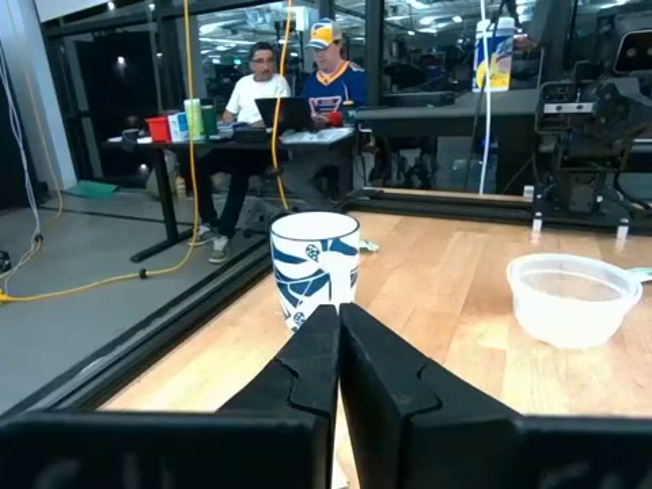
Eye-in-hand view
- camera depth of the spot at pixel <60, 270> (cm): 282.2
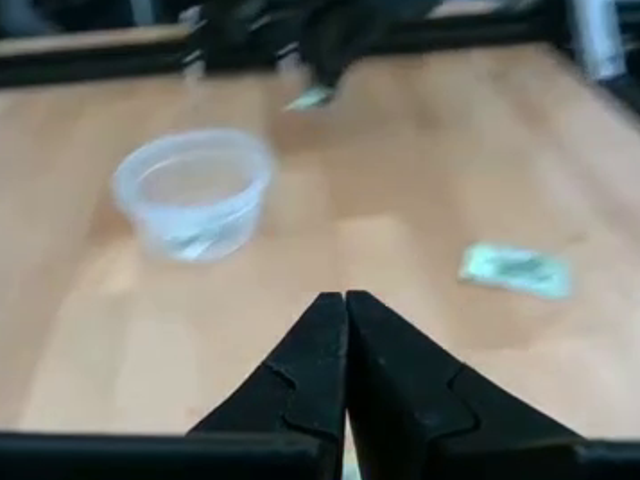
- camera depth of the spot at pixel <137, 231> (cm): 42.4
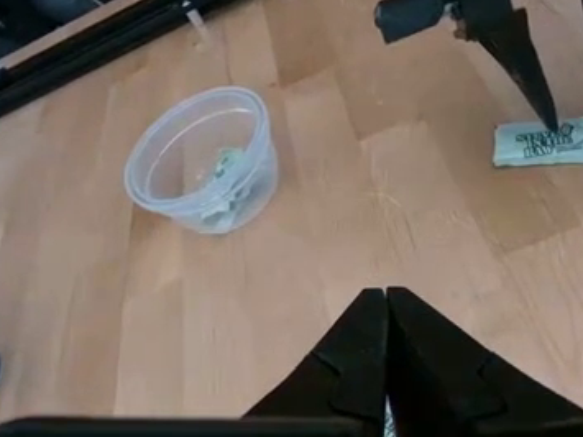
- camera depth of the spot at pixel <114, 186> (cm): 46.9
